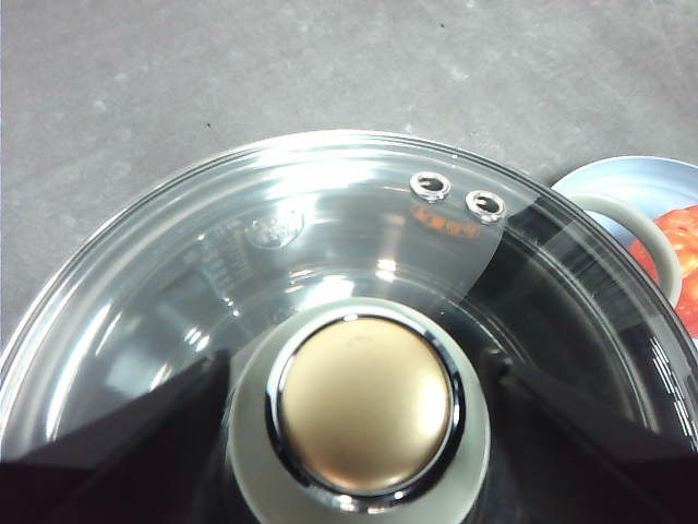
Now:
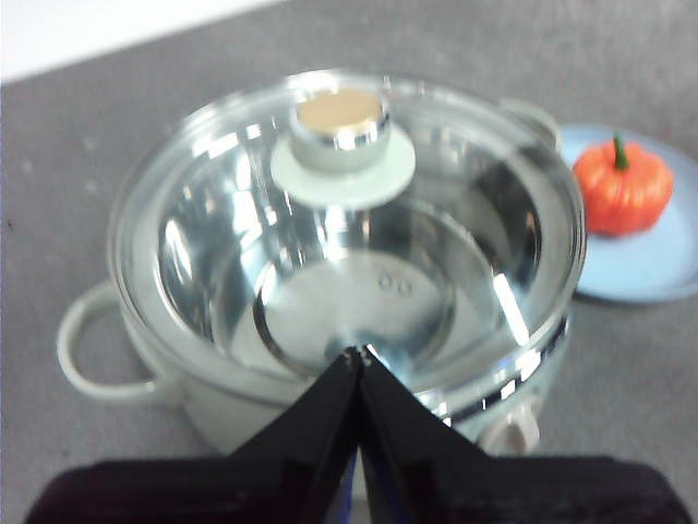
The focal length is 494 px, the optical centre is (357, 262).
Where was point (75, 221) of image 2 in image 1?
out of view
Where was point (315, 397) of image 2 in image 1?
on the gripper
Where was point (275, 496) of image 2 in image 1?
on the gripper
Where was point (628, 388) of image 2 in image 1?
out of view
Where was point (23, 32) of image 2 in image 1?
out of view
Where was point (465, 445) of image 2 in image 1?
on the gripper
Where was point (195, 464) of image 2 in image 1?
on the gripper
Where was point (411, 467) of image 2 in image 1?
on the gripper
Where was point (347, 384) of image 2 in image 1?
on the gripper
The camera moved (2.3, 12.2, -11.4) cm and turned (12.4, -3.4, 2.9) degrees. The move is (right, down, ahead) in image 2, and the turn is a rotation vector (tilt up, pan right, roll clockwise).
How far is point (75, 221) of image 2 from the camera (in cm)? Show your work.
Same point in image 1: out of view, so can't triangulate
Estimated depth ~ 46.2 cm
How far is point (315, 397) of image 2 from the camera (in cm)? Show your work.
Same point in image 1: it moves with the camera, so can't triangulate
Estimated depth ~ 10.0 cm
